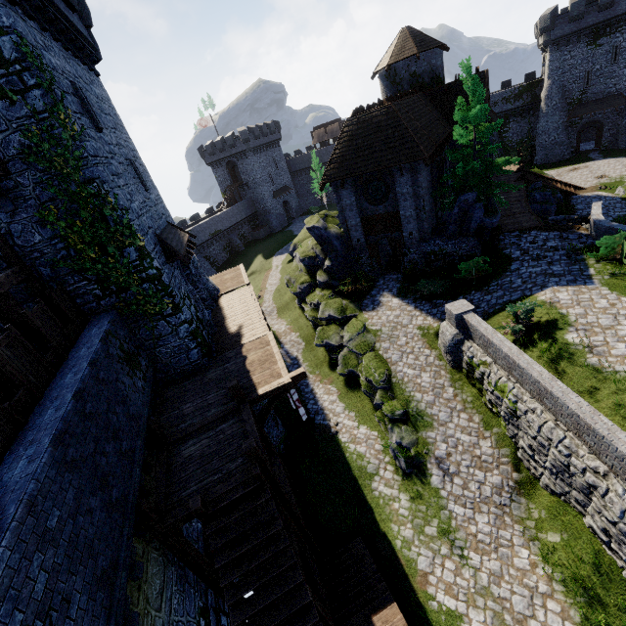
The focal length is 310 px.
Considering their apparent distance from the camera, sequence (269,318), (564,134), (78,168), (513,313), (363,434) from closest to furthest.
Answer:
(78,168), (513,313), (363,434), (269,318), (564,134)

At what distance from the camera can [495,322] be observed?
49.7ft

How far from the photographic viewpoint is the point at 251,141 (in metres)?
52.3

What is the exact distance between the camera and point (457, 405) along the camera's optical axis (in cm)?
1442

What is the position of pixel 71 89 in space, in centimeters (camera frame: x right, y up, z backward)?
(-864, 801, -1121)

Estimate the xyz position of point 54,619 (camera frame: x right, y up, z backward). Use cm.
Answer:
(-373, -442, -451)

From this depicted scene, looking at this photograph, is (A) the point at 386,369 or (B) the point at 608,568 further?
(A) the point at 386,369

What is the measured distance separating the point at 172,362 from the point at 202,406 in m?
3.16

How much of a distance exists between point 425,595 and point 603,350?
10.0 metres

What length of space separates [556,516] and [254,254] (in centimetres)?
4594

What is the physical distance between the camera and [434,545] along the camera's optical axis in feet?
36.4

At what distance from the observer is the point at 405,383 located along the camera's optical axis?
1597 centimetres

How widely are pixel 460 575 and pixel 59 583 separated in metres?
11.2

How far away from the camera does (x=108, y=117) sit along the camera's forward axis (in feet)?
48.2

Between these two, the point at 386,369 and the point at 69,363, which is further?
the point at 386,369

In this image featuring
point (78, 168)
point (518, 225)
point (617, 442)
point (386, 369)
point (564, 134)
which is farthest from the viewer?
point (564, 134)

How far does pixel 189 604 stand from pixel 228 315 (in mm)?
12783

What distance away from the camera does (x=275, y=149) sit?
58344mm

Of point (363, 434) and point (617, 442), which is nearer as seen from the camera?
point (617, 442)

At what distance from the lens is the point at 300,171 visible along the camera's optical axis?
65.1 m

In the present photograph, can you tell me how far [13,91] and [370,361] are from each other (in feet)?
56.7

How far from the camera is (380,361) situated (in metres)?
17.4

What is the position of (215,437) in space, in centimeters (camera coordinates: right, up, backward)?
(-324, -416, -1043)
